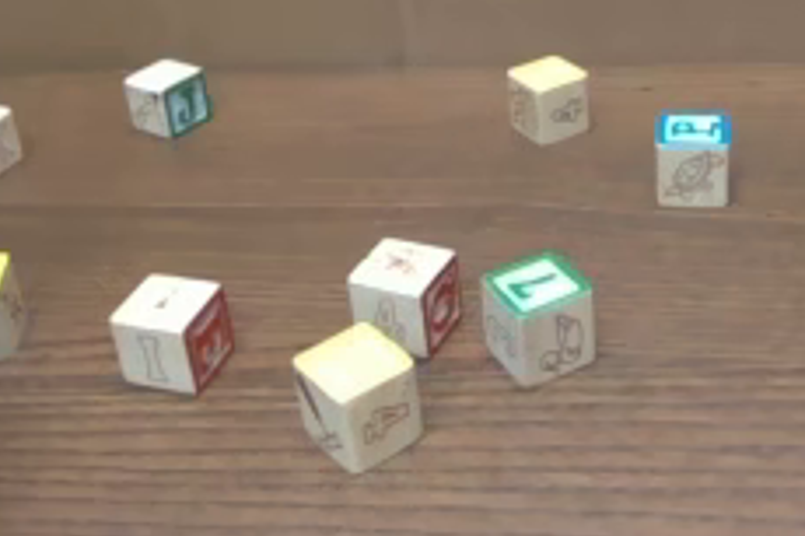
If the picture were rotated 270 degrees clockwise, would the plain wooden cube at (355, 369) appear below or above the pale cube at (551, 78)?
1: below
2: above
1: below
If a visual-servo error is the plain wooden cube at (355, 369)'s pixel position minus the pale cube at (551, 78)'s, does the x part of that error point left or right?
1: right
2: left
2: left
